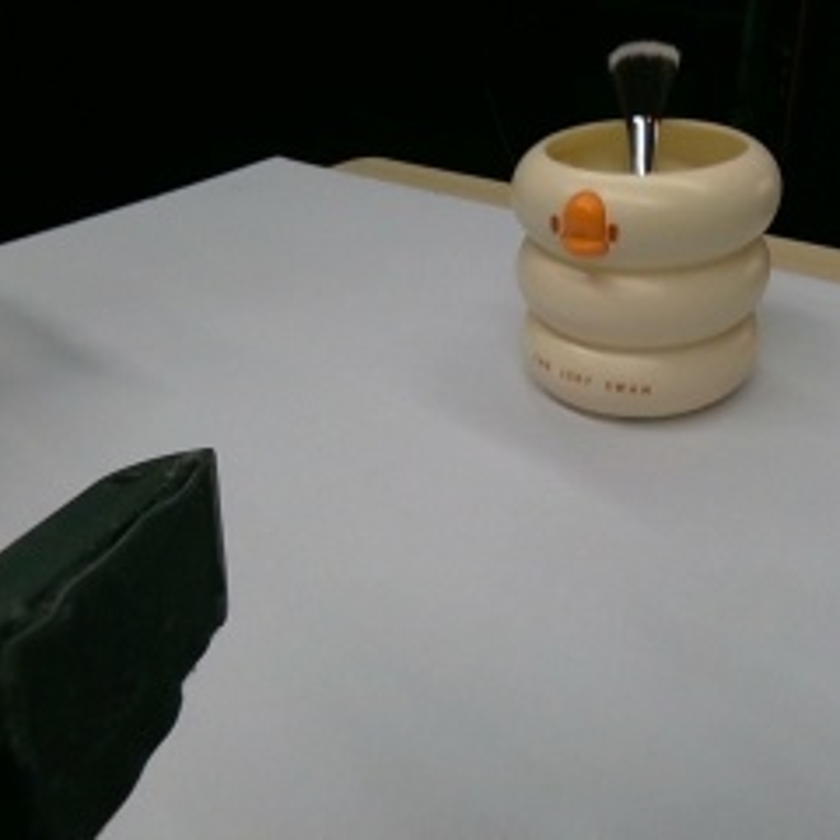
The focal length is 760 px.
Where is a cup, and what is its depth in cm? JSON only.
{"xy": [642, 260], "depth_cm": 26.7}
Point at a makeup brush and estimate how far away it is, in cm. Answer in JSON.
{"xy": [645, 61], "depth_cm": 30.6}
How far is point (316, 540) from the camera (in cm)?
26.6
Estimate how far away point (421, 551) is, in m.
0.258
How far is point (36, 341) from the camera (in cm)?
41.4
